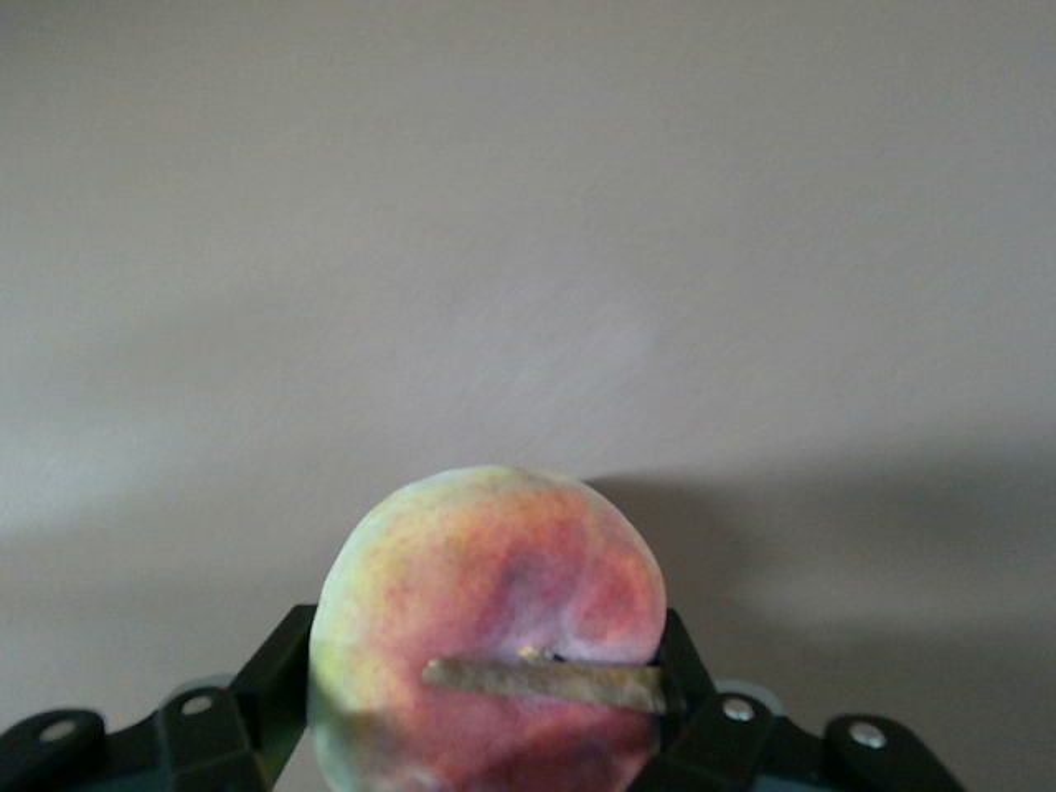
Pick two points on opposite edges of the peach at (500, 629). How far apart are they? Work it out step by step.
Physical size ≈ 7.0 cm
Edge pixels: (312, 629), (662, 629)
Size in pixels = 662 − 312 = 350 px
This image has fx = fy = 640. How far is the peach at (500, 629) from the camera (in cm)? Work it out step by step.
Distance = focal length × physical size / size in pixels = 640 × 7.0 / 350 = 12.8 cm
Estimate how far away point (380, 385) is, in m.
0.227
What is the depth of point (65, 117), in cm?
27.6
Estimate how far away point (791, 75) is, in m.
0.190
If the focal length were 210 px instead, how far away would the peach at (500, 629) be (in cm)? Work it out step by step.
Distance = focal length × physical size / size in pixels = 210 × 7.0 / 350 = 4.2 cm
